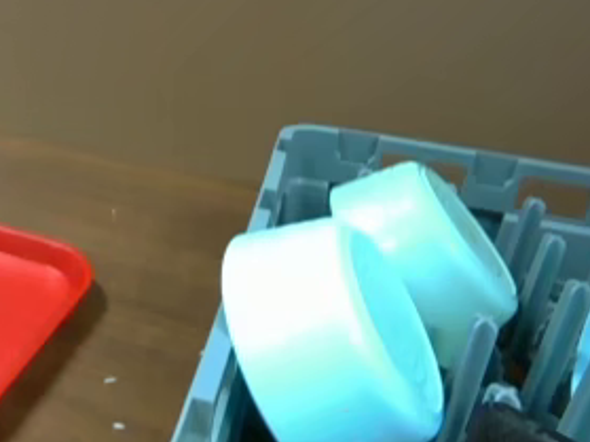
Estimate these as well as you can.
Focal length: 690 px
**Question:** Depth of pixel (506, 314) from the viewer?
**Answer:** About 15.0 inches

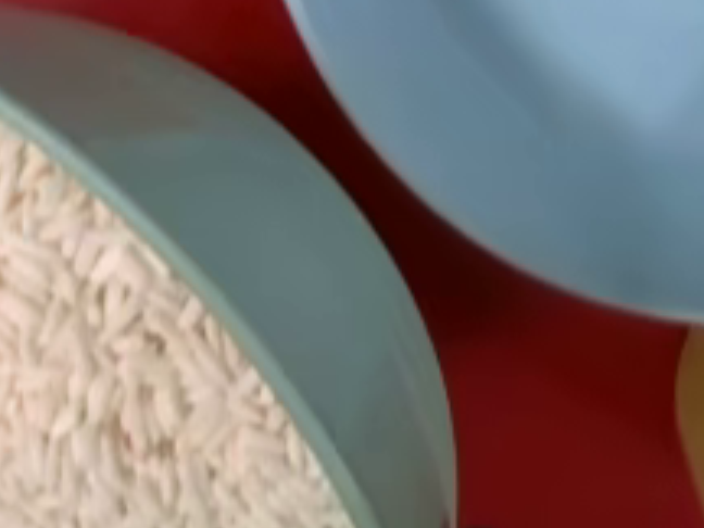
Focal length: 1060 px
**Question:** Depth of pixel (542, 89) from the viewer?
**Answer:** About 6.3 inches

